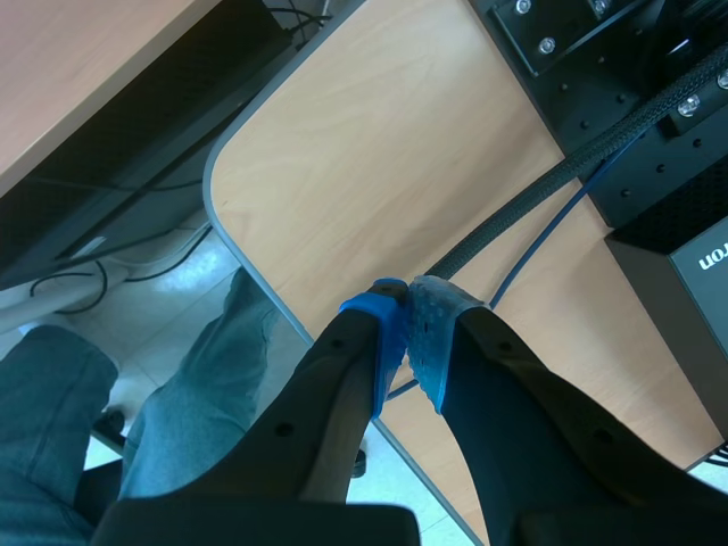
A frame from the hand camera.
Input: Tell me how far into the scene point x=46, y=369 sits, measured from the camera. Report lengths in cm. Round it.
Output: about 88 cm
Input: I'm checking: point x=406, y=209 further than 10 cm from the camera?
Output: yes
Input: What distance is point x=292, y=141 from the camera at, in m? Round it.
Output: about 0.32 m
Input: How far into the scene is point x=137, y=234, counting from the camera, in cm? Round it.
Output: about 80 cm
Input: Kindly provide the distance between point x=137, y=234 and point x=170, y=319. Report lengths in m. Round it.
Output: about 0.37 m
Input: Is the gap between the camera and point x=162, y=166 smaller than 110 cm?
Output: yes
